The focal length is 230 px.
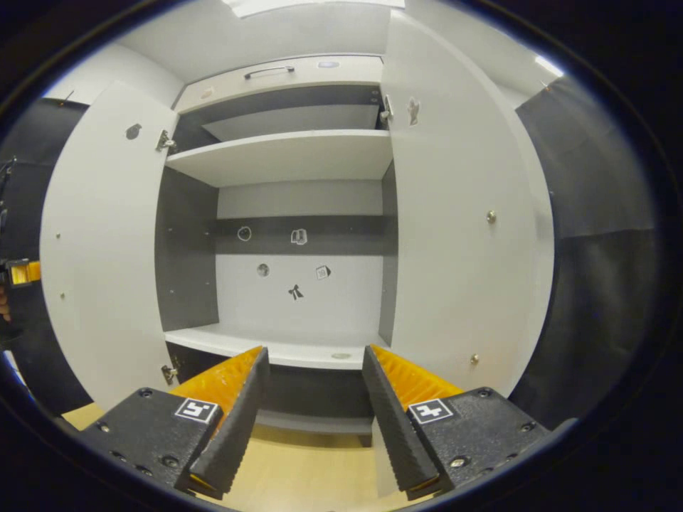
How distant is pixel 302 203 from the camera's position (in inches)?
24.10

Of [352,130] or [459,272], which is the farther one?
[352,130]

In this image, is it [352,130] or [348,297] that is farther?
[348,297]

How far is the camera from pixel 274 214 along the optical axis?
62.1 cm

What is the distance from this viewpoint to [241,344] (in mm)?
402

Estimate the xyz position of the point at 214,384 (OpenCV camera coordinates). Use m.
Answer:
(-0.063, 0.075, 0.086)

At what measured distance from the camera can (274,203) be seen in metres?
0.617

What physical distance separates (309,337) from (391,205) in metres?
0.422

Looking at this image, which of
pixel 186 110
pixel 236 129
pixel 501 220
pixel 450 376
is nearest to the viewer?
pixel 501 220

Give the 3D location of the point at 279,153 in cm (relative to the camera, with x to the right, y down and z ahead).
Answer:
(-12.1, -23.8, 40.9)

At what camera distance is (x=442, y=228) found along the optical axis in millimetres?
185

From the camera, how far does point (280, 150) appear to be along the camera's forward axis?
0.391 meters

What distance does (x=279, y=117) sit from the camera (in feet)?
1.511

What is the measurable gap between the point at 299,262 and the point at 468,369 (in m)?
0.553

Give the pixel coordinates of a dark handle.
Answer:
[269,70]

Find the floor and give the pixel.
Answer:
(299,469)

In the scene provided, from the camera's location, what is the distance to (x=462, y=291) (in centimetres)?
14.8

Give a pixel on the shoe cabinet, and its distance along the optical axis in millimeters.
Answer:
(284, 156), 426 millimeters

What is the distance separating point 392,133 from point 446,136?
0.209 metres

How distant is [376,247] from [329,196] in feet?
0.659
